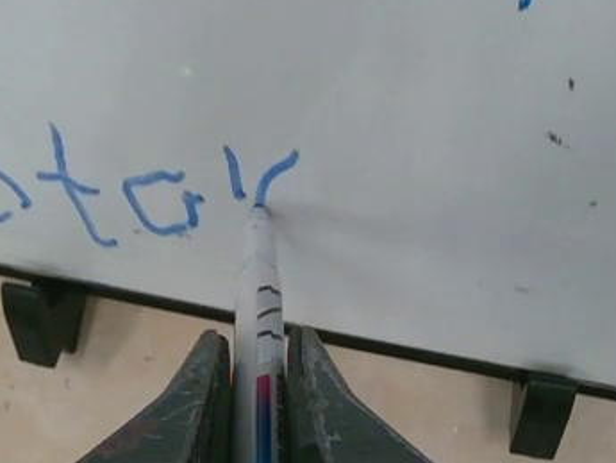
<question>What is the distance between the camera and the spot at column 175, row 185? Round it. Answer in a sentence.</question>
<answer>In this image, the depth of the spot at column 175, row 185 is roughly 8 inches.</answer>
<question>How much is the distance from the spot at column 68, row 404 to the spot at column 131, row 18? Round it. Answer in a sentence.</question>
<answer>Between the spot at column 68, row 404 and the spot at column 131, row 18, the distance is 5 inches.</answer>
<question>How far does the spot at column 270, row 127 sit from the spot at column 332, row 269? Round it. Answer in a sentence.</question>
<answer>The straight-line distance between the spot at column 332, row 269 and the spot at column 270, row 127 is 2 inches.</answer>
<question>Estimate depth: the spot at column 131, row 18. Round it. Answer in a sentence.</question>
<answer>Relative to the camera, the spot at column 131, row 18 sits at a depth of 7 inches.</answer>
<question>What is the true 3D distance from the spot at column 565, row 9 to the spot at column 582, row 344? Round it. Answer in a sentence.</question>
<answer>The 3D distance between the spot at column 565, row 9 and the spot at column 582, row 344 comes to 4 inches.</answer>
